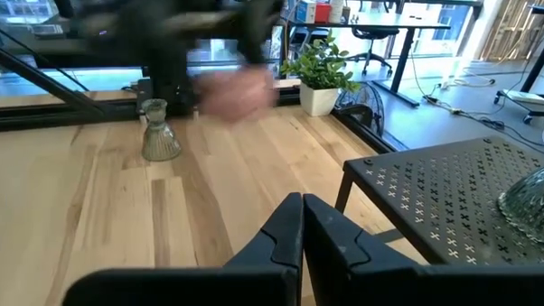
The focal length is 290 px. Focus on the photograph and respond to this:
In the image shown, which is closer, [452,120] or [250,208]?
[250,208]

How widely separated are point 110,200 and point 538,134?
357.9cm

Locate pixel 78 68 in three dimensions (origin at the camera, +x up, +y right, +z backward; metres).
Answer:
(0.239, -0.546, -0.831)

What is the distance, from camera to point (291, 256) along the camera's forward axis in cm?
6.2

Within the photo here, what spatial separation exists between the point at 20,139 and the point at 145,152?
242 mm

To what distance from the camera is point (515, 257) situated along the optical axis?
19.7 centimetres

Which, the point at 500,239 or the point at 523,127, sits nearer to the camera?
the point at 500,239

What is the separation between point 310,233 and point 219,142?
49.4 cm

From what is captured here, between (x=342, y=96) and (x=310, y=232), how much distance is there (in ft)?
2.12

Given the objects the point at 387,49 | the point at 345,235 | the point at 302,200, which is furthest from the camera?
the point at 387,49

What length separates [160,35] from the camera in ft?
0.71

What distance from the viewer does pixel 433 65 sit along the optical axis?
168.88 inches

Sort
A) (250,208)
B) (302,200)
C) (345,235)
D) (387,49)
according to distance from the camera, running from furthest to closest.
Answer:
(387,49) → (250,208) → (302,200) → (345,235)

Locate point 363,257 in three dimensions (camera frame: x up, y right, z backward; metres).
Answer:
(-0.022, 0.019, -0.061)

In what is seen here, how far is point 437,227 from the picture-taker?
0.718ft

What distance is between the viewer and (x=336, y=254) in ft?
0.21

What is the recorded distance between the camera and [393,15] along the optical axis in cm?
309.1

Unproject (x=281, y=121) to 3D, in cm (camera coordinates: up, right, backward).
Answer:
(7.0, 2.2, -65.8)

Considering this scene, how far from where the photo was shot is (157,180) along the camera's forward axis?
457mm

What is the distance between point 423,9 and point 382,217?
4.84 m

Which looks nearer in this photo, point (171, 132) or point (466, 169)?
point (466, 169)

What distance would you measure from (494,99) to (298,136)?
151.71 inches

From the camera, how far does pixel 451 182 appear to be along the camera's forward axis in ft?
0.88
